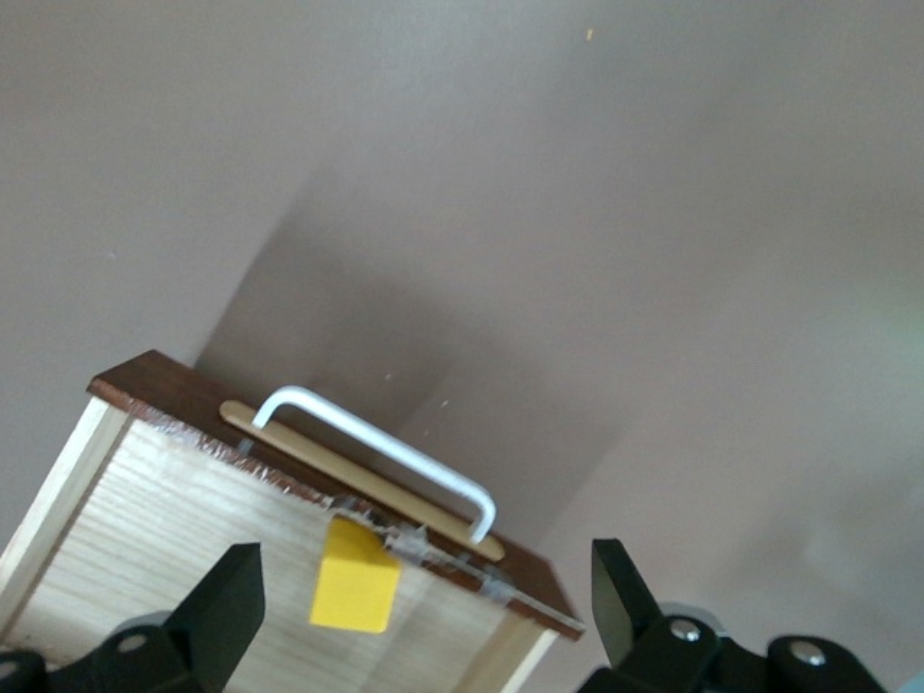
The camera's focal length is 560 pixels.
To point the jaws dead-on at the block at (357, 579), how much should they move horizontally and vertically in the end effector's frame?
left 0.054 meters, down 0.102 meters
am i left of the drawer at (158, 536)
no
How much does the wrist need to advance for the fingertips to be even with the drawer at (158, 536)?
around 0.196 meters
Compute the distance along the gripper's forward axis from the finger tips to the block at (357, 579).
around 0.168 meters
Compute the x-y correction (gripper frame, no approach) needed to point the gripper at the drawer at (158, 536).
left 0.191 meters, down 0.088 meters
